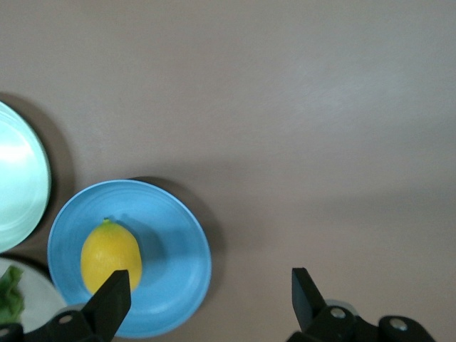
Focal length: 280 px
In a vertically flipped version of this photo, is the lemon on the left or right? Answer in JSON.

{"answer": "left"}

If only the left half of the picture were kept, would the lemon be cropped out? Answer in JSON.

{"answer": "no"}

